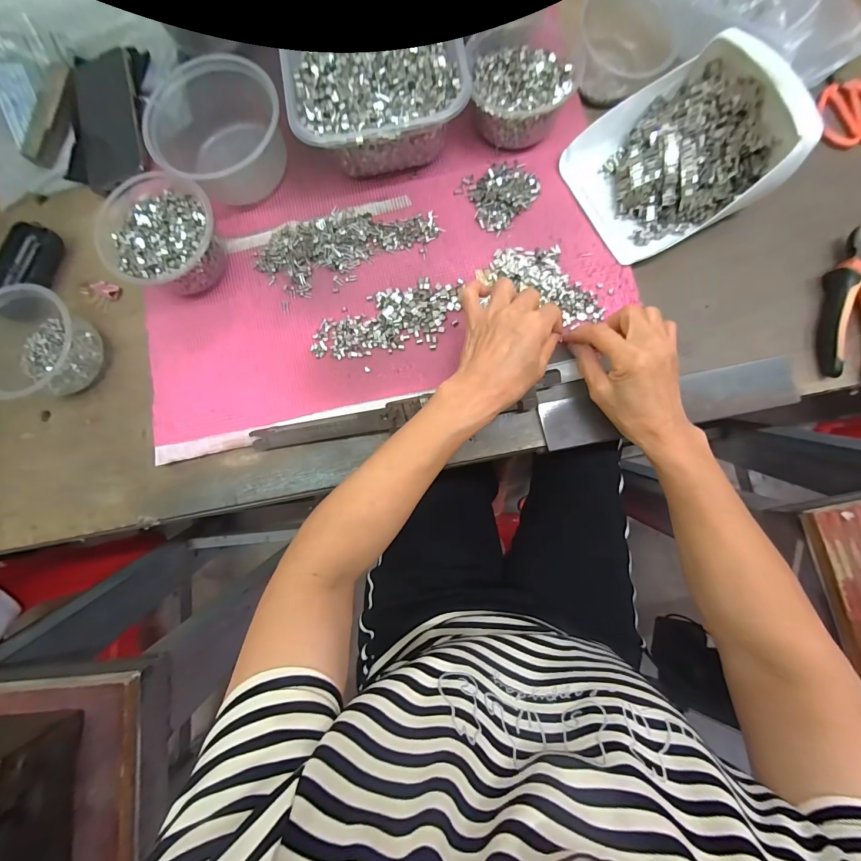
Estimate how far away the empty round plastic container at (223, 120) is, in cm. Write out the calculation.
Edges: (220, 53), (220, 204)
Real size ≈ 16.3 cm
Apparent size = 204 - 53 = 151 px
Focal length ≈ 370 px
Depth = focal length × real size / apparent size = 370 × 16.3 / 151 = 39.9 cm
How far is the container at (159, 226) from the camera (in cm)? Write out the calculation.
Edges: (96, 247), (224, 247)
Real size ≈ 13.6 cm
Apparent size = 224 - 96 = 128 px
Depth = focal length × real size / apparent size = 370 × 13.6 / 128 = 39.3 cm
